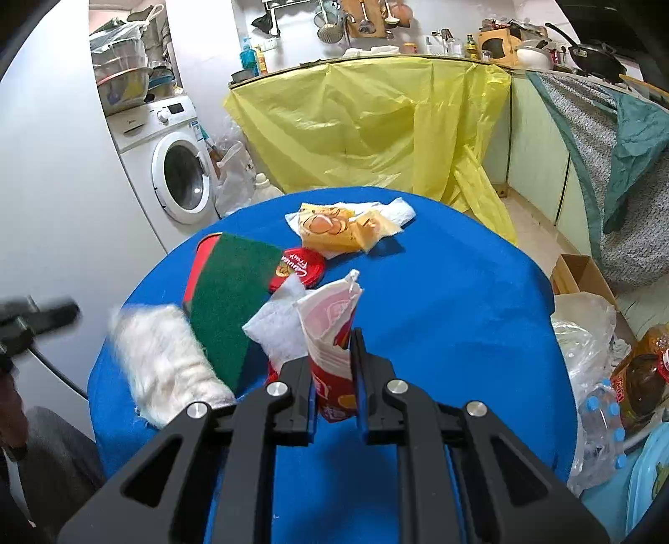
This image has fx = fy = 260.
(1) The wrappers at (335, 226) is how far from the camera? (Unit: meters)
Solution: 0.271 m from the camera.
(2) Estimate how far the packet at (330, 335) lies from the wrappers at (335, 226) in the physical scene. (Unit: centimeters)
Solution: Best guess: 19.6 cm.
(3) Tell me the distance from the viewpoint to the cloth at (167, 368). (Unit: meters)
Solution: Somewhere near 0.137 m.
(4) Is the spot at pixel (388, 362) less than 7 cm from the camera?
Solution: no
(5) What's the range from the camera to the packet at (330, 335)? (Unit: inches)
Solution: Maybe 3.6 in.
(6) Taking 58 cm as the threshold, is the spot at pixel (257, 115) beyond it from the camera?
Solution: yes
